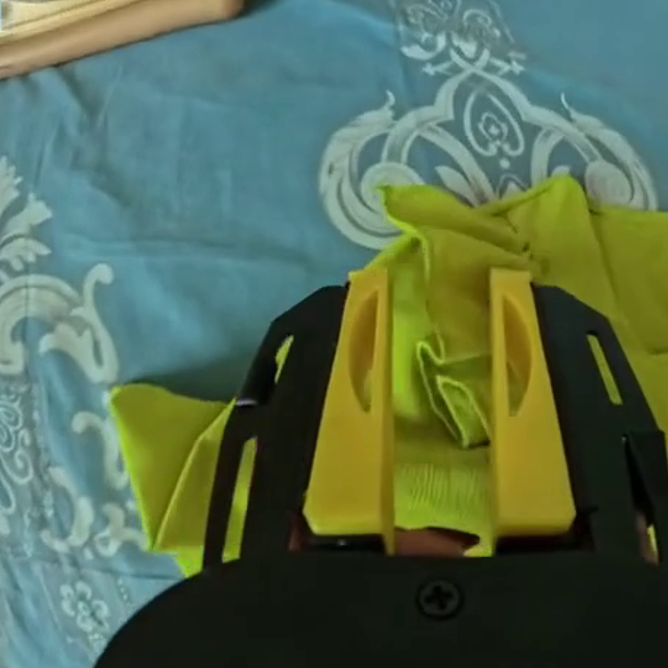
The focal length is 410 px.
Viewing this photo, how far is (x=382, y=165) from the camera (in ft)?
0.79

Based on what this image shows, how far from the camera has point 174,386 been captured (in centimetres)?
22.8

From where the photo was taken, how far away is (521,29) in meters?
0.25

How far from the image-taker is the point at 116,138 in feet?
0.84

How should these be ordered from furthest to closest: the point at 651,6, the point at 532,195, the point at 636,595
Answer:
the point at 651,6, the point at 532,195, the point at 636,595

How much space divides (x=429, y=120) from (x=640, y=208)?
16.5cm

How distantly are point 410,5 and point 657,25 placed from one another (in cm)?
26.8

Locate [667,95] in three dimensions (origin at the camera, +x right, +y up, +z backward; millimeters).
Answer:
(281, 208, -237)

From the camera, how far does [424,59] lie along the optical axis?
0.829ft

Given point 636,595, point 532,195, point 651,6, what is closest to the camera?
point 636,595

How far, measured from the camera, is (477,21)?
25.7cm

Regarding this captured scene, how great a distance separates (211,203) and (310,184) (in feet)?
0.20

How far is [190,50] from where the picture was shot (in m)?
0.27

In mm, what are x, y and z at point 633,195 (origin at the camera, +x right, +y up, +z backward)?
(208, 97, -227)

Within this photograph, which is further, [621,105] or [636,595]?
[621,105]

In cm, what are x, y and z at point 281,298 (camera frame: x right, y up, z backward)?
(-3.0, 1.9, -23.2)

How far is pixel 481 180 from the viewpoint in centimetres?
23.5

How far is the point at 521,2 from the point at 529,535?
1.313 ft

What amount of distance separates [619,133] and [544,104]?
6.5 cm

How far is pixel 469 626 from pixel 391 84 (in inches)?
11.62

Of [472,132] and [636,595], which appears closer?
[636,595]

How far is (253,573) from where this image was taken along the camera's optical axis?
57 millimetres
